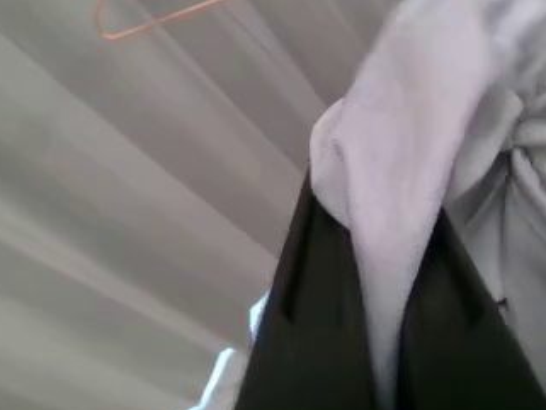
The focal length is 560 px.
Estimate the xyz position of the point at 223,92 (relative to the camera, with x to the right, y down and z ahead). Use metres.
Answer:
(-0.103, -0.243, 1.192)

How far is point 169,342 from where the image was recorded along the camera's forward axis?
1.353m

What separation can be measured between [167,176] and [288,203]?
0.336 metres

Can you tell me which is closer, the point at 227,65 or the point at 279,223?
the point at 227,65

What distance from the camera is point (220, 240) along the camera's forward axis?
4.397 feet

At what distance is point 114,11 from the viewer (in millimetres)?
1007

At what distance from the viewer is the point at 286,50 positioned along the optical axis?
1.257 m

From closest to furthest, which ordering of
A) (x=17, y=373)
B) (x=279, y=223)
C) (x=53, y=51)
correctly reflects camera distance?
(x=53, y=51), (x=17, y=373), (x=279, y=223)

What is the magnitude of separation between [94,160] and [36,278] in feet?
0.820

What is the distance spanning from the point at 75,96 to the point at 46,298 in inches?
15.88

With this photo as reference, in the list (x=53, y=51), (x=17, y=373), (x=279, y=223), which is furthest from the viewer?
(x=279, y=223)

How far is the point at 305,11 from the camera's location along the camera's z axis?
1262 mm

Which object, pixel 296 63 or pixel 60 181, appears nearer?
pixel 60 181

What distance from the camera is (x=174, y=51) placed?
3.595 ft

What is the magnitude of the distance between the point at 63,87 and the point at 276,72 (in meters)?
0.466

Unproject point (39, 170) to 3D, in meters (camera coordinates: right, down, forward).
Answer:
(-0.421, -0.063, 1.036)

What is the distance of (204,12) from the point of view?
1086 millimetres

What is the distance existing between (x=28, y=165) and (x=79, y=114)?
0.127 meters

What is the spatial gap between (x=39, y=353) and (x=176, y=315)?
29.5 cm

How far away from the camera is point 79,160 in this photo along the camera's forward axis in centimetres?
107.3

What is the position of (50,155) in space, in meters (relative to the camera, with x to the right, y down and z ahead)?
(-0.404, -0.092, 1.037)

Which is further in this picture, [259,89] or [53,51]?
[259,89]

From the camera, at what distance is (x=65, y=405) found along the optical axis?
123.8cm
